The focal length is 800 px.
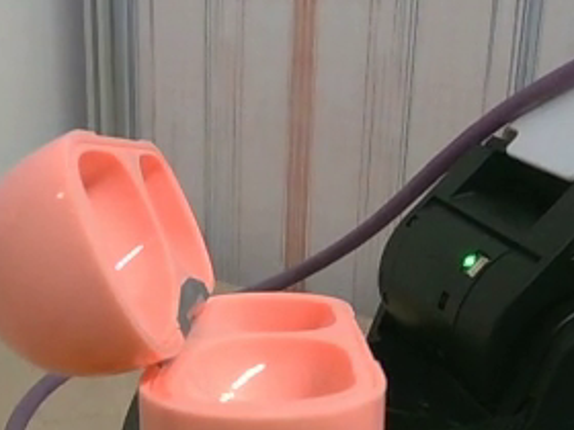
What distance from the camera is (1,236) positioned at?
0.209 ft

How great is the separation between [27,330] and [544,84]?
237 millimetres

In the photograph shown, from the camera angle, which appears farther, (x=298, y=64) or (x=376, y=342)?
(x=298, y=64)

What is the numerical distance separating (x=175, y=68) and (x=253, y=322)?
86.1 centimetres

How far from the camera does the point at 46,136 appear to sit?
971 millimetres

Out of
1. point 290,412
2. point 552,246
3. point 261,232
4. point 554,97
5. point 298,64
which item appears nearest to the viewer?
point 290,412

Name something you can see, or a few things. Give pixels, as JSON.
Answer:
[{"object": "coral-red charging case", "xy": [257, 400]}]

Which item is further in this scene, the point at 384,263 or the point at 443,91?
the point at 443,91

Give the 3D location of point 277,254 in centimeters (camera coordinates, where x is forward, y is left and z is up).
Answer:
(91.9, 1.1, -4.5)

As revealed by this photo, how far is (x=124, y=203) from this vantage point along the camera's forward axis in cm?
8.0

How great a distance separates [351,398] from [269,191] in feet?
2.756

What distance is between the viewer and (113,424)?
23.94 inches

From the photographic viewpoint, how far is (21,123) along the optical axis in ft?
3.047

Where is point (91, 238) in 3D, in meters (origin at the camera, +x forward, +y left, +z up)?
(0.061, 0.015, -0.002)

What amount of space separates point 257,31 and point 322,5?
8.2cm

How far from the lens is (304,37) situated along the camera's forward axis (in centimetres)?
83.6

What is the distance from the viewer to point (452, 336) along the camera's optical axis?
0.239m

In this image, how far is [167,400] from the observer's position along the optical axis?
6.3 centimetres
